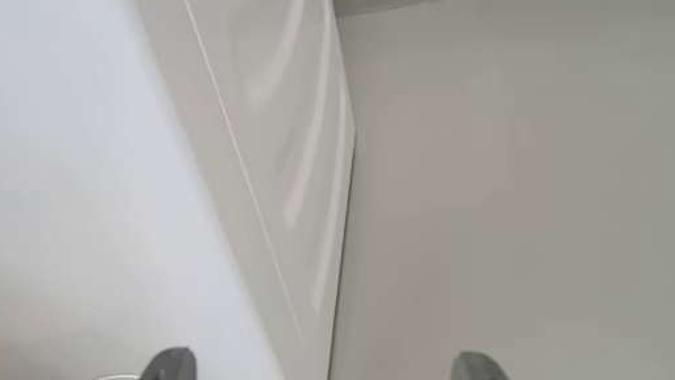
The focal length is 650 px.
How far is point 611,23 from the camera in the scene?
832 mm

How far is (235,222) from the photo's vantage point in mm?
318

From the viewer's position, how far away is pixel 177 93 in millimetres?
266

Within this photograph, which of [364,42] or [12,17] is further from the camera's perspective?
[364,42]

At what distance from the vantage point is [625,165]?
2.062ft

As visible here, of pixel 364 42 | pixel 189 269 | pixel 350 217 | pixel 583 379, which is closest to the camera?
pixel 189 269

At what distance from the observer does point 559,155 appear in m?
0.657

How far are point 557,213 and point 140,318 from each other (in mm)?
397

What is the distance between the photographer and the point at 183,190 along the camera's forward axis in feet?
0.941

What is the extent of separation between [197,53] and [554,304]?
360 mm

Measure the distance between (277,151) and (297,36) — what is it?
112 mm

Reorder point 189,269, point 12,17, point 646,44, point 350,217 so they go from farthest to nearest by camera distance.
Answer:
point 646,44 > point 350,217 > point 189,269 > point 12,17

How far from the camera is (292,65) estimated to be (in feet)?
1.476

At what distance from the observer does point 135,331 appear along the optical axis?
359 millimetres

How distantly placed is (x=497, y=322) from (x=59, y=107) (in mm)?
374

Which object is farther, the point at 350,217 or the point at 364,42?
the point at 364,42

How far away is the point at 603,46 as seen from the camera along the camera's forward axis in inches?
31.26

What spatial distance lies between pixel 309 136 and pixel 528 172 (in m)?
0.260

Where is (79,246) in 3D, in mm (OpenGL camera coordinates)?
(-129, -28, -317)

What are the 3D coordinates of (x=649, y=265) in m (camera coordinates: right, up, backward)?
(0.250, -0.062, -0.529)

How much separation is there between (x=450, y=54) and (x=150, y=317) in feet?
1.986

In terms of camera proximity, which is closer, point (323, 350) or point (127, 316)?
point (127, 316)

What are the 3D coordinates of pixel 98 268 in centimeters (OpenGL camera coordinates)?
(-12.4, -4.1, -32.6)
